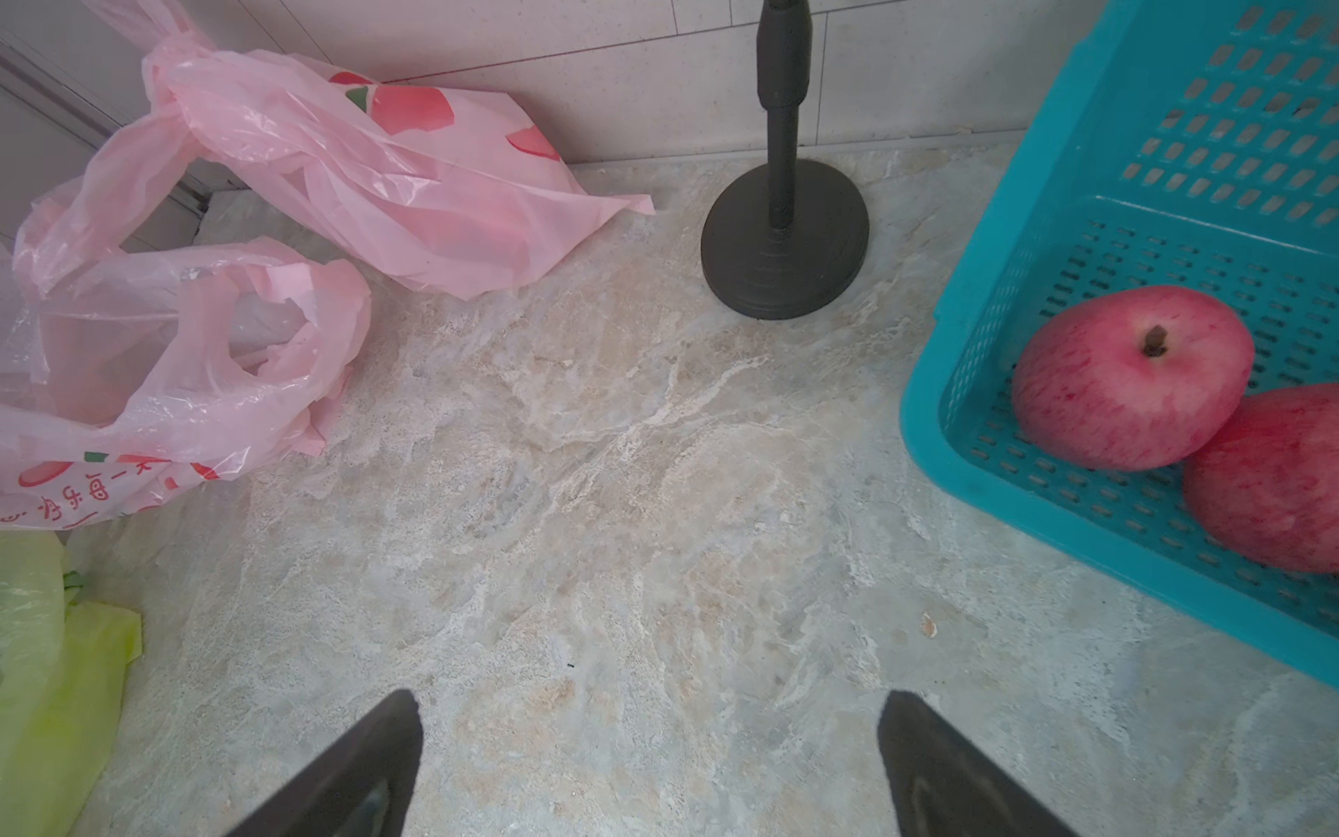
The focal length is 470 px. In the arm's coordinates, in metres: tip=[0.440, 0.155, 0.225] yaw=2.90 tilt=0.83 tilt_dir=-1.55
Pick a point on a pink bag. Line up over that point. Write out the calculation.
Pink bag: pixel (406, 183)
Where the gripper would land: (746, 643)
Offset right in the picture ≈ -0.186 m
Offset up in the picture ≈ 0.255 m
Picture right, in the arm's axes = (cos(yaw), sin(yaw)) = (cos(2.90), sin(2.90)) = (-0.971, 0.239)
Picture up, in the arm's axes = (-sin(yaw), cos(yaw)) = (-0.239, -0.971)
Move = offset right × picture right + offset up × picture up = -0.186 × (-0.971, 0.239) + 0.255 × (-0.239, -0.971) = (0.120, -0.292) m
New position = tip + move = (0.440, 0.155) + (0.120, -0.292) = (0.560, -0.137) m
Distance to move = √(0.120² + (-0.292)²) = 0.316 m
Lined up already (within 0.02 m)? 0.316 ≥ 0.02, so no
